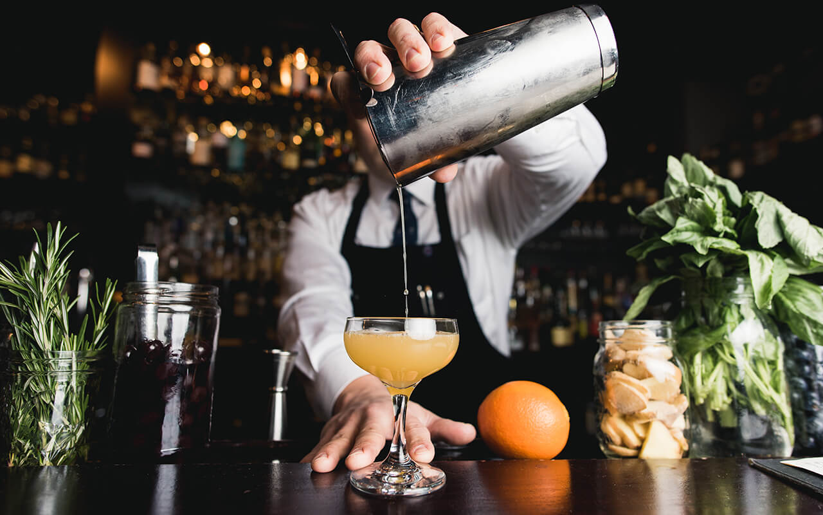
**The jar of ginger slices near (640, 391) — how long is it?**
Approximately 12.0 centimetres

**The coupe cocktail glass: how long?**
Approximately 14.3 centimetres

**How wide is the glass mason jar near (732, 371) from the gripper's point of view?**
Approximately 9.0 centimetres

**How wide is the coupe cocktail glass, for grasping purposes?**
Approximately 7.6 centimetres

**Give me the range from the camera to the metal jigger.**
Approximately 72.1 centimetres

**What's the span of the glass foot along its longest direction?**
Approximately 7.0 centimetres

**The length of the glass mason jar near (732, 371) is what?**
Approximately 16.6 centimetres

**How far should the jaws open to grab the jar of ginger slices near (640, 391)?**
Approximately 7.9 centimetres

